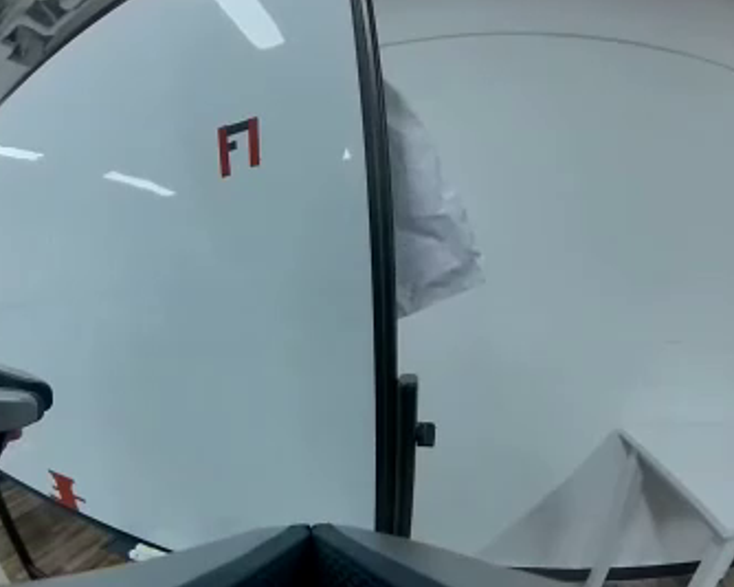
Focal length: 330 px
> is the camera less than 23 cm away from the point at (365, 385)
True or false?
false
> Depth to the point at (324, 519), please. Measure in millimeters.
327
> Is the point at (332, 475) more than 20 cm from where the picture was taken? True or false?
true
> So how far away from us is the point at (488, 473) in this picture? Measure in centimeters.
102.8
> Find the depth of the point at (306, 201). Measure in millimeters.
325
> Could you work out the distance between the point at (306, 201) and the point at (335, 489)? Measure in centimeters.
30.8
